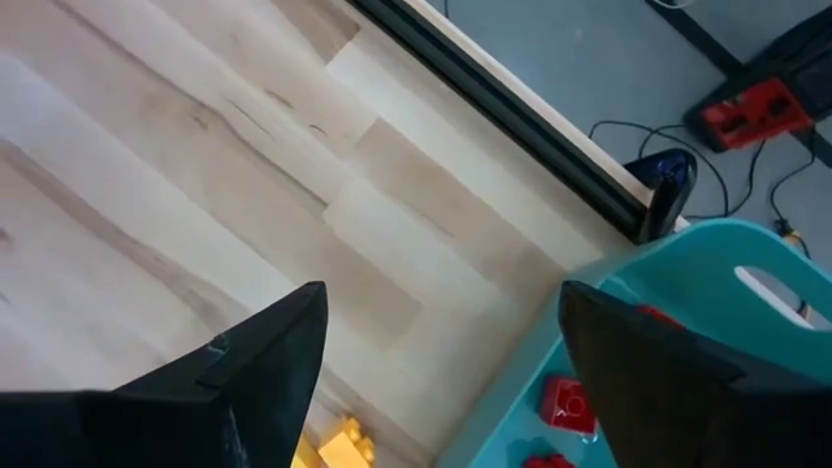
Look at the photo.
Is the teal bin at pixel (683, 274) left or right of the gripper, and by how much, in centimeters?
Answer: Right by 16.6 cm
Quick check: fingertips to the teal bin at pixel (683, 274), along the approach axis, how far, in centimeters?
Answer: 15.3 cm
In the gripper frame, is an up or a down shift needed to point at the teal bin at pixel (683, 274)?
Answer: Down
